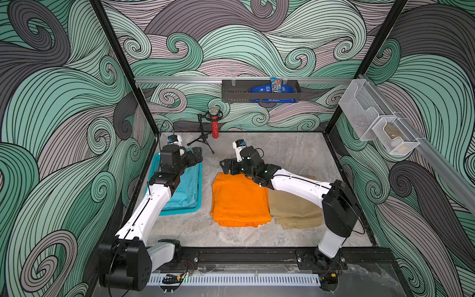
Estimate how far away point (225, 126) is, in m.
1.243
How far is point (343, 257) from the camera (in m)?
0.745
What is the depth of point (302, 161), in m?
1.090
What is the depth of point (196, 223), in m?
0.848
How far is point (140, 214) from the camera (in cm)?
46.3
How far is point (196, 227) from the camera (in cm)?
83.9
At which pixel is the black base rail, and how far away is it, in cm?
(189, 259), 74.0 cm
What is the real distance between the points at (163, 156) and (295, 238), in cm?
66.8
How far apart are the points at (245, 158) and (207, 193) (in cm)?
40.2
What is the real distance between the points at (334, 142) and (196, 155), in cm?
94.7
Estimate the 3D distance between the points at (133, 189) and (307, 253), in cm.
93.2
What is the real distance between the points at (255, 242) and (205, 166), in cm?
48.9
